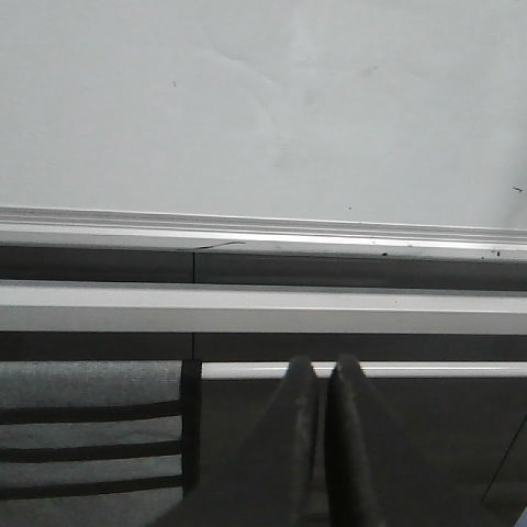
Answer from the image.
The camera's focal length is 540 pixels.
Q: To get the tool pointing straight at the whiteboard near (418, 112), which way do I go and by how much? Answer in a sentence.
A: That's 4.5 cm to the right and 4.1 cm up.
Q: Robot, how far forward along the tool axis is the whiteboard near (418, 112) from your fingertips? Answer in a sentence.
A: It's 15.2 cm.
